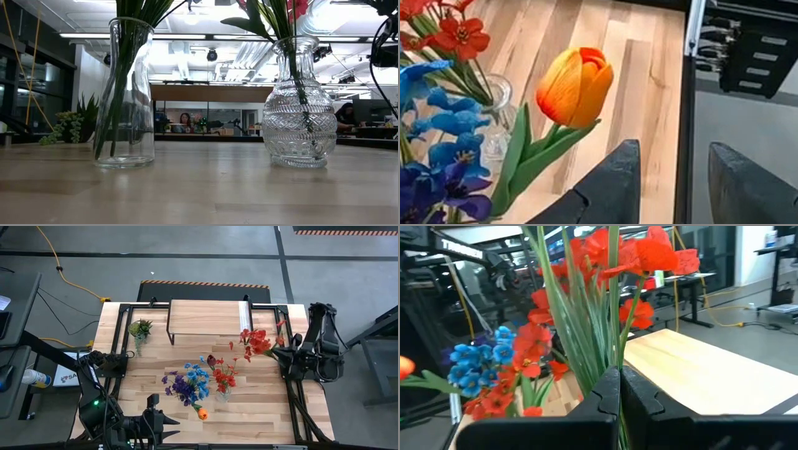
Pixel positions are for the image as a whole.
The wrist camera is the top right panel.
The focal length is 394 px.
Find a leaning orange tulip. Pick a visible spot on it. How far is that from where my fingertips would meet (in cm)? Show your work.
Where the fingertips would meet: pixel (679, 162), depth ≈ 11.0 cm
Leaning orange tulip: pixel (576, 85), depth ≈ 19.0 cm
Forward = object depth - fingertip depth = 19.0 - 11.0 = 8.0 cm
Right of the fingertips ≈ -4.3 cm
Down from the fingertips ≈ -2.3 cm
Distance = √(forward² + right² + down²) = √(8.0² + (-4.3)² + (-2.3)²) = 9.4 cm
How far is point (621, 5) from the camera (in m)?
0.705
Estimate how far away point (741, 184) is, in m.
0.079
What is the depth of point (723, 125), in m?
1.714
